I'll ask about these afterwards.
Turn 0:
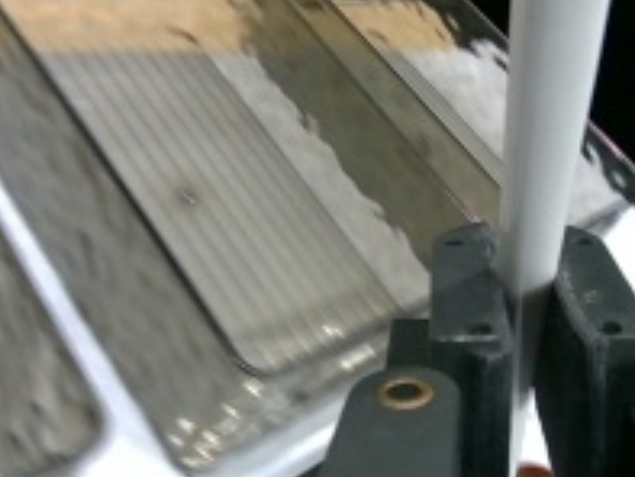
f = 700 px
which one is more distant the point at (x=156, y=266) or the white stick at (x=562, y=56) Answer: the point at (x=156, y=266)
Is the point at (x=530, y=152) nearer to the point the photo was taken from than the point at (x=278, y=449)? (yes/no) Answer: yes
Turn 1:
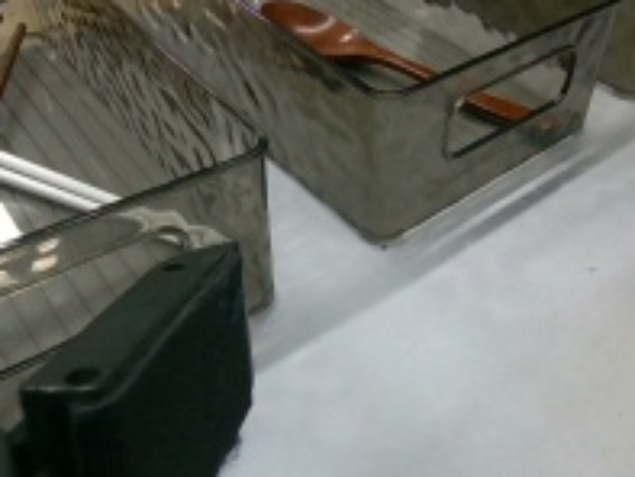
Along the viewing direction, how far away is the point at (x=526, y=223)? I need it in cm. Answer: approximately 30.8 cm
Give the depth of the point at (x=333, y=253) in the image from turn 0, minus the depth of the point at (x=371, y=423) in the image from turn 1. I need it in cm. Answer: 14.6 cm
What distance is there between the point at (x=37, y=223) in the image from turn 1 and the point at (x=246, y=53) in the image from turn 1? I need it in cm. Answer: approximately 11.2 cm
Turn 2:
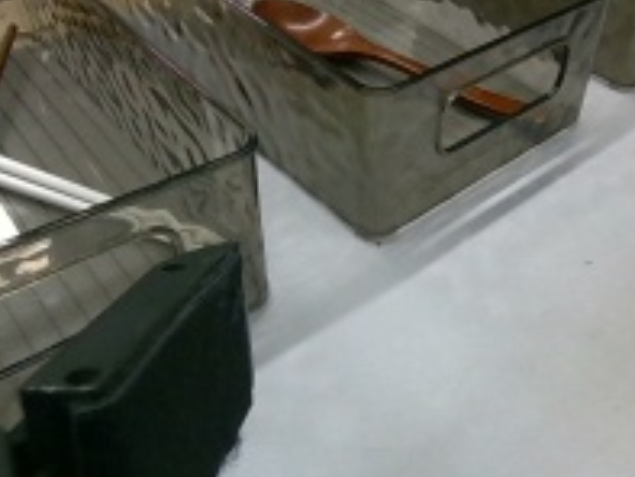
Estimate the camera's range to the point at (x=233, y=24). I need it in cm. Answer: approximately 30.5 cm
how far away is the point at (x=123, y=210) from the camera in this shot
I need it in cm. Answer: approximately 21.2 cm
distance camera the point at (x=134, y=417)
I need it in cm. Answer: approximately 7.2 cm
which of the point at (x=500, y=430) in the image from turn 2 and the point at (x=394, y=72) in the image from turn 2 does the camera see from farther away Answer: the point at (x=394, y=72) in the image from turn 2
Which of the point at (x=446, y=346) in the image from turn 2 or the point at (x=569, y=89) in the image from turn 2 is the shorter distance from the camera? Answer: the point at (x=446, y=346) in the image from turn 2
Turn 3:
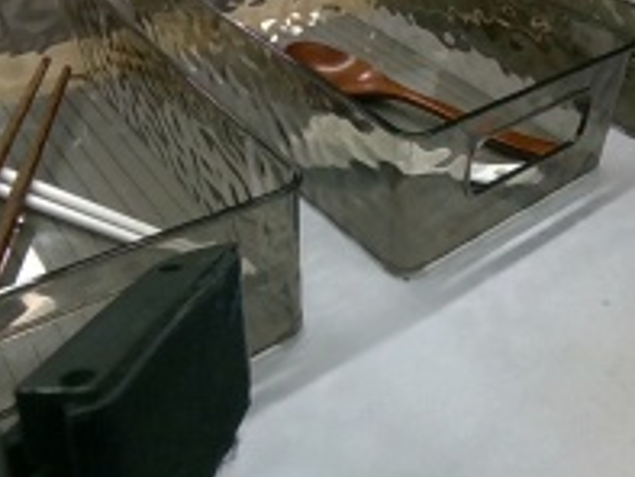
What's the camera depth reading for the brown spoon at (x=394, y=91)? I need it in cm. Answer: approximately 40.6 cm
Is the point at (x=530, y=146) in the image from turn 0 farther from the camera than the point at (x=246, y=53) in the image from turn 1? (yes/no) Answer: no
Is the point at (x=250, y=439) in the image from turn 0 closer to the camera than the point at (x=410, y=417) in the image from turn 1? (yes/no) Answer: no
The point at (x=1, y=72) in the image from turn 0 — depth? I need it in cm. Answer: approximately 30.8 cm
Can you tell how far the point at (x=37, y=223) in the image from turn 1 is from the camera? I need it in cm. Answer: approximately 31.5 cm
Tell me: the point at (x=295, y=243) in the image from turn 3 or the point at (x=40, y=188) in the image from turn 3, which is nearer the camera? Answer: the point at (x=295, y=243) in the image from turn 3
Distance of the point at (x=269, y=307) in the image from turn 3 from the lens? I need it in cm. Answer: approximately 27.1 cm
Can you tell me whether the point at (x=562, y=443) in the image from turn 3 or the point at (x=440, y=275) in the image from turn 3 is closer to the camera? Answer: the point at (x=562, y=443) in the image from turn 3
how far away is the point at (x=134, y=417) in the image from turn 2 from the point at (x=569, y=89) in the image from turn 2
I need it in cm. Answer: approximately 30.5 cm
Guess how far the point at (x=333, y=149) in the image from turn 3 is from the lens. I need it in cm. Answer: approximately 31.2 cm
